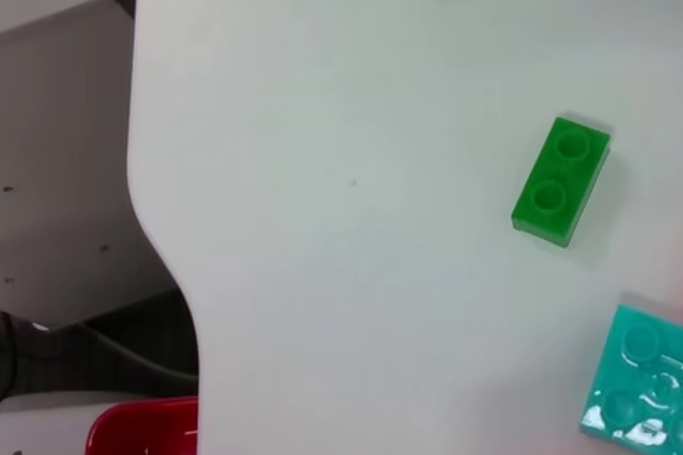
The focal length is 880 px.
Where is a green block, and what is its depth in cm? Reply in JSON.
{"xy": [557, 180], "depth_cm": 23.3}
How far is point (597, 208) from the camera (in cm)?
23.8
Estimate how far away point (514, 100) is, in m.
0.254
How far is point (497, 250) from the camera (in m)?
0.238
